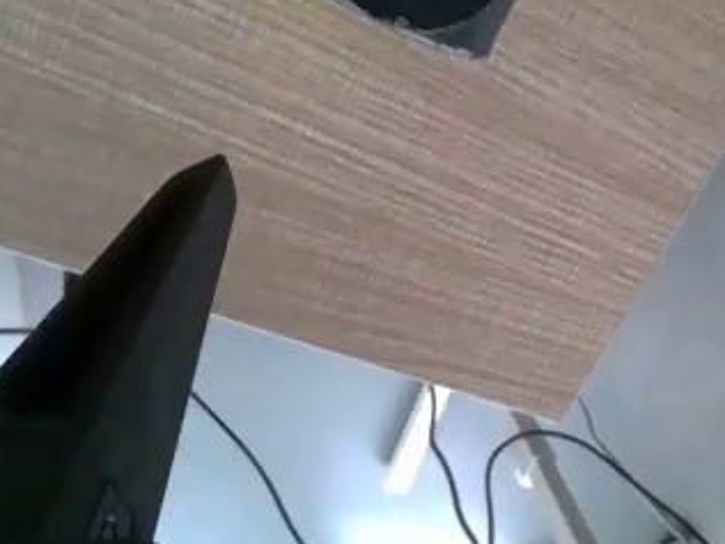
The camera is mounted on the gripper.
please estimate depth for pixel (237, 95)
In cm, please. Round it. 26 cm
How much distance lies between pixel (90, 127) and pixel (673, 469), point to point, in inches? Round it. 48 in
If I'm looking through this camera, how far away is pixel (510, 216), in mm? 286 mm
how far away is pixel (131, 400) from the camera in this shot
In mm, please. 93 mm
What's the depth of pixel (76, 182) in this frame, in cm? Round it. 26 cm
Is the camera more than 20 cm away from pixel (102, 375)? No
